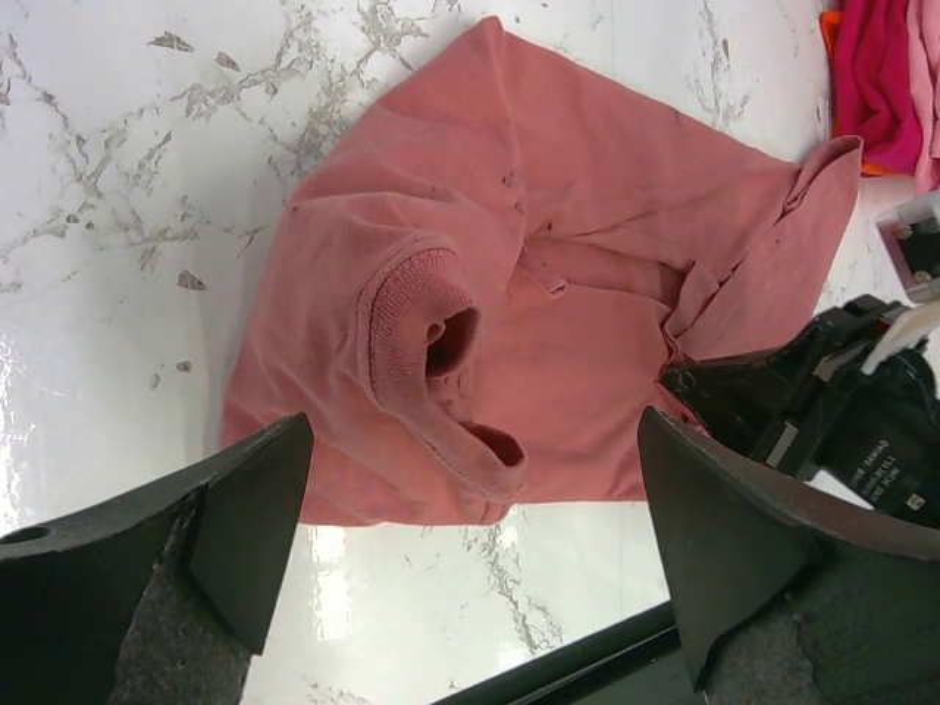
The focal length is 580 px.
Query: left shift needed to align gripper with the collar at <439, 329>?
1) Yes 2) No
Result: 1
Query: Measured only along the gripper's pointing direction, how far away from the fingertips is the collar at <439, 329>?
1) 10 centimeters 2) 6 centimeters 3) 3 centimeters 4) 4 centimeters
Result: 4
